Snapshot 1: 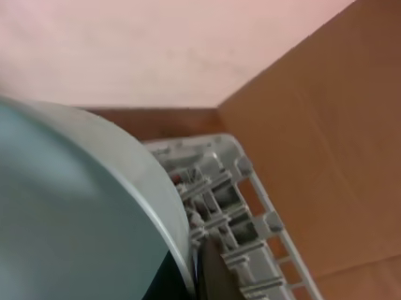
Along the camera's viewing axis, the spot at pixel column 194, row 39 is 406 mm out.
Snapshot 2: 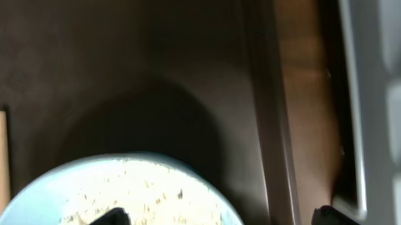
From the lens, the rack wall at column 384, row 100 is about 109 mm away.
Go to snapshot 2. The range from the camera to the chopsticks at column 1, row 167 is 161 mm.
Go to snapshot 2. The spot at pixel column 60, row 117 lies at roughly 159 mm from the camera.
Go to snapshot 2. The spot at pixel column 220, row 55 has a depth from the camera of 156 mm.
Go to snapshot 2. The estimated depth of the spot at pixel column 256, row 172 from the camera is 164 mm.
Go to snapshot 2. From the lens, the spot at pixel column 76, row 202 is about 148 mm away.
